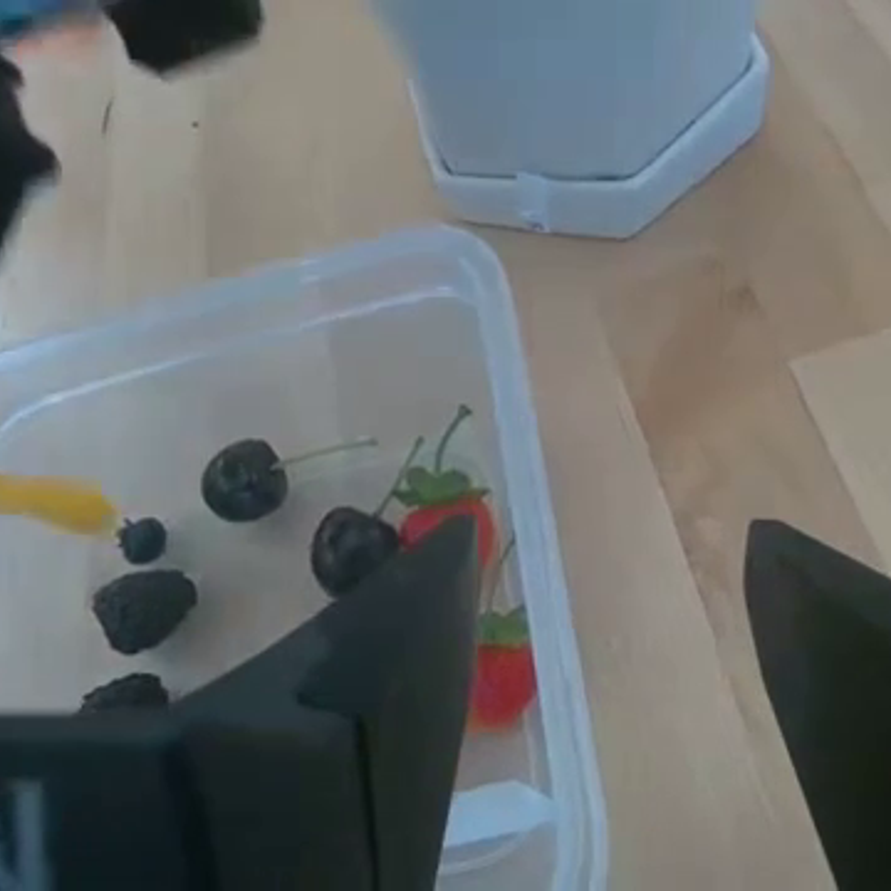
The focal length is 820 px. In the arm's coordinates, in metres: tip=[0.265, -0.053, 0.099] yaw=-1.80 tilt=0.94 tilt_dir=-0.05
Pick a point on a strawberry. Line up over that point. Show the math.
Strawberry: pixel (506, 669)
Going straight down, the gripper lands at: (679, 748)
Offset right in the picture ≈ -0.039 m
Offset up in the picture ≈ 0.016 m
Picture right, in the arm's axes = (cos(yaw), sin(yaw)) = (cos(-1.80), sin(-1.80)) = (-0.227, -0.974)
Picture up, in the arm's axes = (-sin(yaw), cos(yaw)) = (0.974, -0.227)
Move = offset right × picture right + offset up × picture up = -0.039 × (-0.227, -0.974) + 0.016 × (0.974, -0.227) = (0.024, 0.034) m
New position = tip + move = (0.265, -0.053) + (0.024, 0.034) = (0.289, -0.019) m
Distance to move = √(0.024² + 0.034²) = 0.042 m
Lined up to begin with (within 0.02 m)? 0.042 ≥ 0.02, so no
